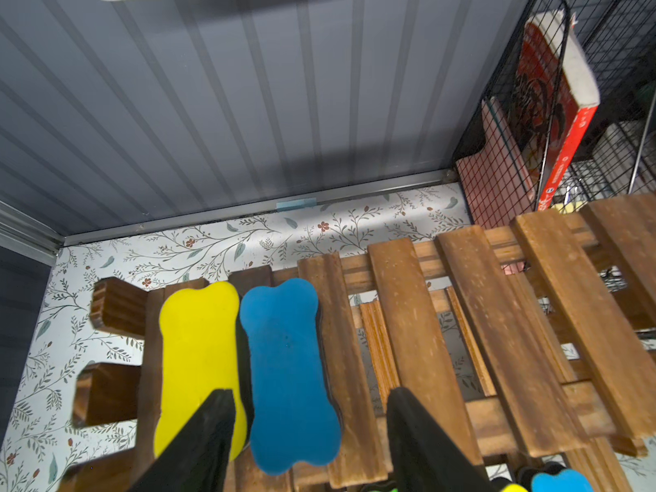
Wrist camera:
- What's the length of the vector from the blue eraser at (288, 375) to the point at (108, 47)?
- 35.2 cm
- farther from camera: the point at (625, 256) or the point at (168, 403)?
- The point at (625, 256)
- distance from camera to the yellow eraser at (195, 362)?
- 11.8 cm
- Depth-wise, which is further back, the blue eraser at (288, 375) or the point at (433, 64)?
- The point at (433, 64)
- If I'm looking through this camera, how far away is the point at (500, 249)?
- 16.4 cm
- Checking: how far is the point at (200, 439) from the yellow eraser at (195, 362)?
- 5.7 cm
- Determine whether the point at (108, 47) is positioned at a distance of less than 10 cm from the camera.
- No
